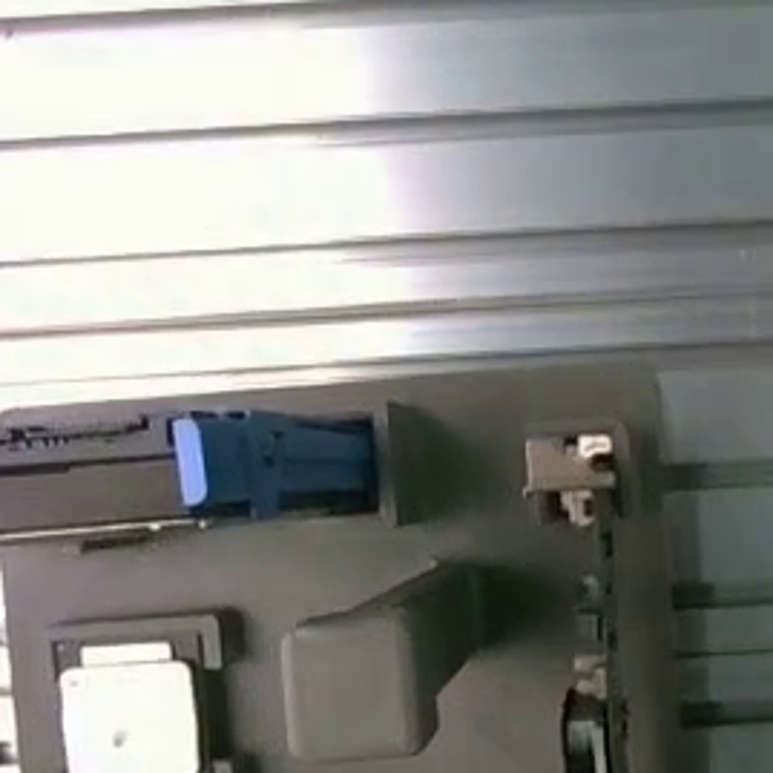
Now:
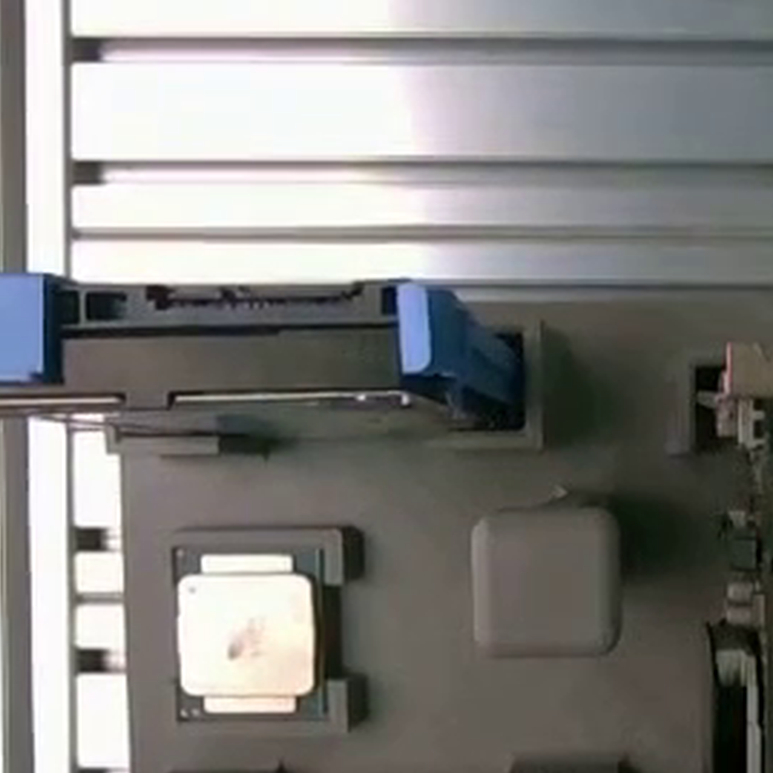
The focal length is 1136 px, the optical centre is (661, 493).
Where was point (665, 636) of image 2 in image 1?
[542, 698]
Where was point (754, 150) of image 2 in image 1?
[603, 216]
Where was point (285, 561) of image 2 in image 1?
[164, 649]
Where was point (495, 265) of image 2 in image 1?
[365, 342]
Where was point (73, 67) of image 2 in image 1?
out of view
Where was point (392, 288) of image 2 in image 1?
[174, 419]
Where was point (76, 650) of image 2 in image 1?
out of view
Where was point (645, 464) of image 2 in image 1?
[512, 531]
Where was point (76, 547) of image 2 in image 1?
out of view
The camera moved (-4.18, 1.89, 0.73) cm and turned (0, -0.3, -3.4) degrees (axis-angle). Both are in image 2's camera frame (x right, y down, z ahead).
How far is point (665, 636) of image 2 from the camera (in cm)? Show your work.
In image 1: (542, 698)
Lens distortion: small
With the camera's turn undone = (542, 698) rotated by (0, 0.3, 3.4) degrees = (536, 691)
Parallax in x = 536 - 665 = -129 px
Pixels from centre = 536 - 661 = -125 px
Depth = (focal length * move right - pixels from centre * move ahead) / parallax = (1136 * (-4.18) - (-125) * 0.73) / (-129) = (-4748.48 - (-91.25)) / (-129) = -4657.23 / (-129) = 36.1 cm
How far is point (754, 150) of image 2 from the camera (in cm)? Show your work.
In image 1: (603, 216)
Lens distortion: small
With the camera's turn undone = (603, 216) rotated by (0, 0.3, 3.4) degrees = (625, 213)
Parallax in x = 625 - 754 = -129 px
Pixels from centre = 625 - 661 = -36 px
Depth = (focal length * move right - pixels from centre * move ahead) / parallax = (1136 * (-4.18) - (-36) * 0.73) / (-129) = (-4748.48 - (-26.28)) / (-129) = -4722.2 / (-129) = 36.6 cm
